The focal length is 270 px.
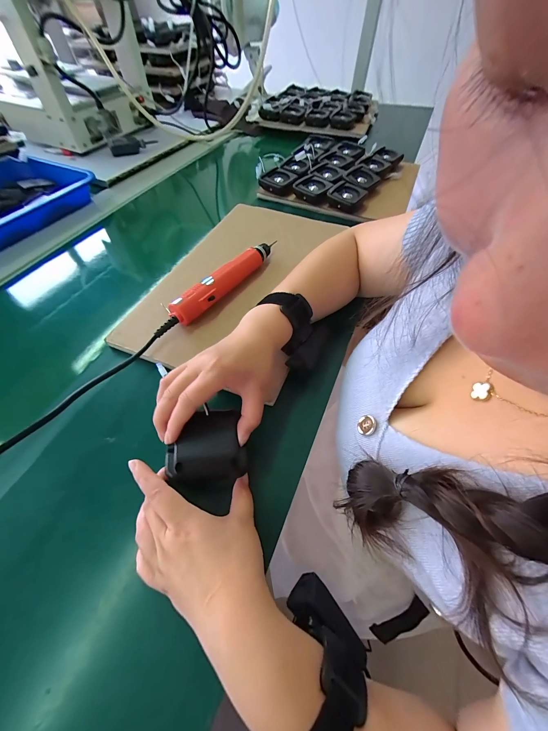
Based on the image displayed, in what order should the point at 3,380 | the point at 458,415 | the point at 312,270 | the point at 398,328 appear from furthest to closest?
the point at 3,380 → the point at 312,270 → the point at 398,328 → the point at 458,415

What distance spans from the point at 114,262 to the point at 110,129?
391 millimetres

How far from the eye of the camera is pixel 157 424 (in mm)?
249

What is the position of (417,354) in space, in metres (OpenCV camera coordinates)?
(0.121, -0.009, 0.230)

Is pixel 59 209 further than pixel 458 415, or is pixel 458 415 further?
pixel 59 209

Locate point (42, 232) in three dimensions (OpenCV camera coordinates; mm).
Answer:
(-436, -251, 515)

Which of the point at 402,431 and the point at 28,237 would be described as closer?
the point at 402,431

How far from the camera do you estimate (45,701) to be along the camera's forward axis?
0.525 meters

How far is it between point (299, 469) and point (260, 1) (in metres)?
1.318

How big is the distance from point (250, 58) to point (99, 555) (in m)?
1.513

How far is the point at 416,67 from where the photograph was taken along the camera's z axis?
103.0 cm

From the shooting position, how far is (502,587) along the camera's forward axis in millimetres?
138

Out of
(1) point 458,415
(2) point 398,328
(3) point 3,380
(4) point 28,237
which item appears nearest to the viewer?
(1) point 458,415

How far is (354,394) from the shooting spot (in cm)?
27.0

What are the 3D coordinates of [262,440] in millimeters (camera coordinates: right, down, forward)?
(-13, 84, 307)

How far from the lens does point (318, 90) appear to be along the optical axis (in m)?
0.931

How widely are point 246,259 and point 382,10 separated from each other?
107.4 cm

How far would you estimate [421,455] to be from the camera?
0.193 m

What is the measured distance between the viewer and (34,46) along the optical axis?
1.719 ft

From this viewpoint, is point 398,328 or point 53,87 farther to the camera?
point 53,87

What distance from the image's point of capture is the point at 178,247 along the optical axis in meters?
1.052

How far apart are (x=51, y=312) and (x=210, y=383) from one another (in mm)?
1169

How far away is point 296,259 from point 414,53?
116.3 centimetres
